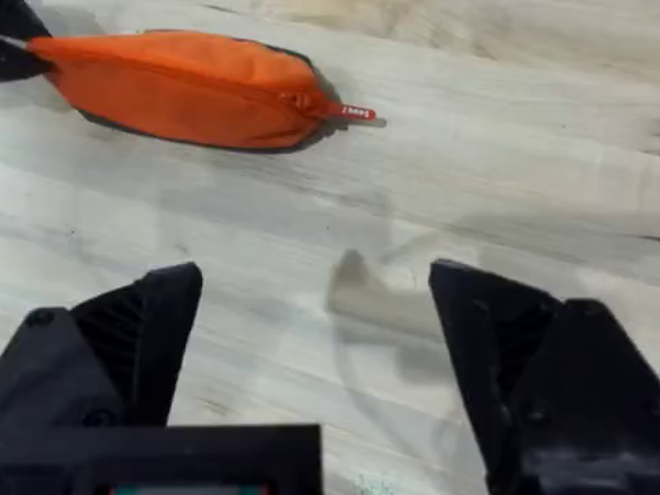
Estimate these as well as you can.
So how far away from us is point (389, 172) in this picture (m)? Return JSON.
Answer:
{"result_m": 0.407}
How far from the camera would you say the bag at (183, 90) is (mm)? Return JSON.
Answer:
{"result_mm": 350}
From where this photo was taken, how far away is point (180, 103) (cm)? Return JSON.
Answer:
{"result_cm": 36.3}
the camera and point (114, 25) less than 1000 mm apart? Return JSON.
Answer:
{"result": true}
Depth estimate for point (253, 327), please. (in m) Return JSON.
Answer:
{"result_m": 0.432}
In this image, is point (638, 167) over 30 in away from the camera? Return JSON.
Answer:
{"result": false}
